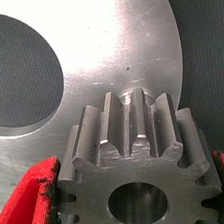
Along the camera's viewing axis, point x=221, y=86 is 11.8 centimeters out.
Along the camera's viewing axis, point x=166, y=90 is 11.2 centimeters out.
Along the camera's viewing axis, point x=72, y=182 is 8.3 centimeters out.
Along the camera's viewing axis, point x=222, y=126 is 12.6 centimeters out.
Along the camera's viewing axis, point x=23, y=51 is 11.3 centimeters out.
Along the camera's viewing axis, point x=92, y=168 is 8.1 centimeters out.
